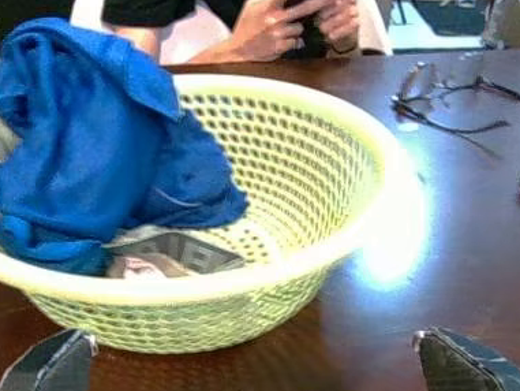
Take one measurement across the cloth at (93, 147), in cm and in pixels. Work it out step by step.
Real size: about 16.6 cm
Endpoints: (42, 19), (125, 227)
Apparent size = sqrt((125 - 42)^2 + (227 - 19)^2) = 224 px
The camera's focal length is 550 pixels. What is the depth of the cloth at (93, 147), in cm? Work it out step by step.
Distance = focal length * real size / apparent size = 550 * 16.6 / 224 = 40.8 cm
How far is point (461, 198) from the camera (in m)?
0.465
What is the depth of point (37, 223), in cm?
36.6
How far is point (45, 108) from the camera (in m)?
0.387
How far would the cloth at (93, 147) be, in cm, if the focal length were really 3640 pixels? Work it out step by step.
Distance = focal length * real size / apparent size = 3640 * 16.6 / 224 = 269.8 cm
